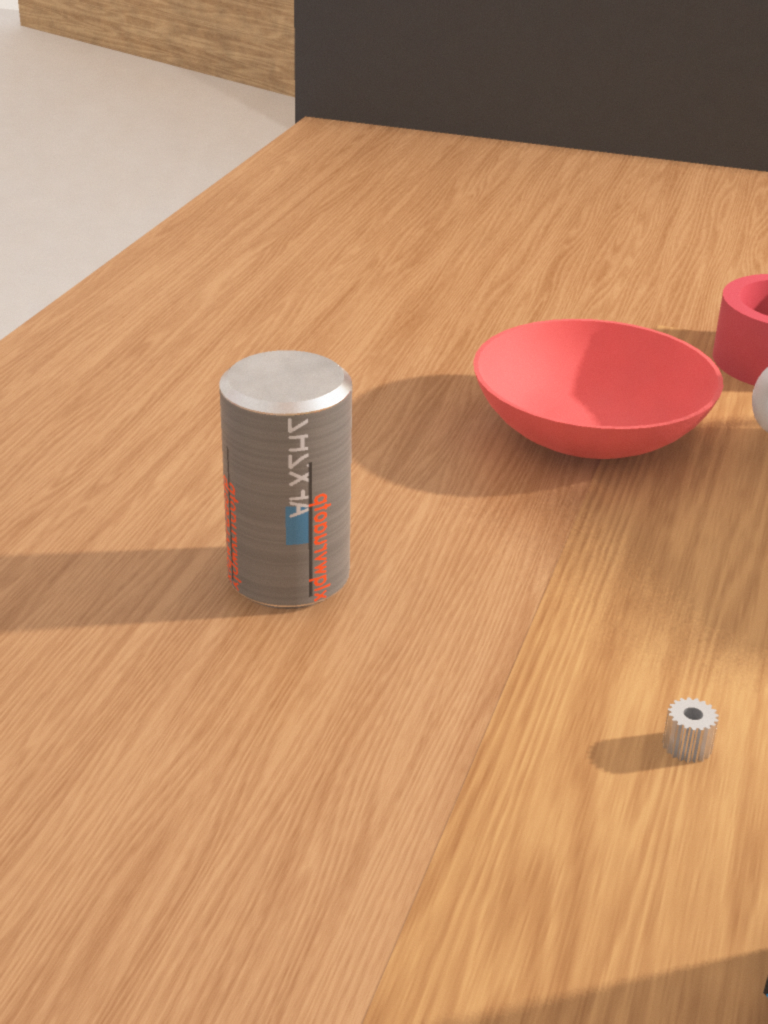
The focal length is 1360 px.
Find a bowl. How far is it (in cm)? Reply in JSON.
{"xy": [596, 385], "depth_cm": 92.7}
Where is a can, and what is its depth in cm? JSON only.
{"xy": [287, 477], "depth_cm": 66.9}
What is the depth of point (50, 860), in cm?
56.3
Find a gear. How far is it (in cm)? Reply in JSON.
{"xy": [690, 730], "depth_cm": 61.4}
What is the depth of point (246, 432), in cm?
66.2
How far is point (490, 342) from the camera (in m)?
0.899
